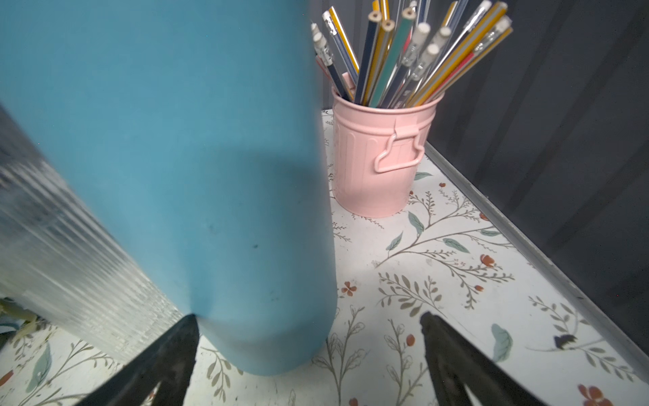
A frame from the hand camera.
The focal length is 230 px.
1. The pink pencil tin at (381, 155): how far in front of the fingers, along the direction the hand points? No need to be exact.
12 cm.
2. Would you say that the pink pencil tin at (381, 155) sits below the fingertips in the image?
No.
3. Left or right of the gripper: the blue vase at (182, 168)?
Left.
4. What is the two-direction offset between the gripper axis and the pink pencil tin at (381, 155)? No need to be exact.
5 cm to the right; 3 cm up.
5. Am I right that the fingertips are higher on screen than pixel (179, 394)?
Yes.
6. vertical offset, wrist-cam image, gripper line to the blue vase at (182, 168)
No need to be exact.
7 cm up.
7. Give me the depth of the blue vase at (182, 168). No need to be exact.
5 cm.
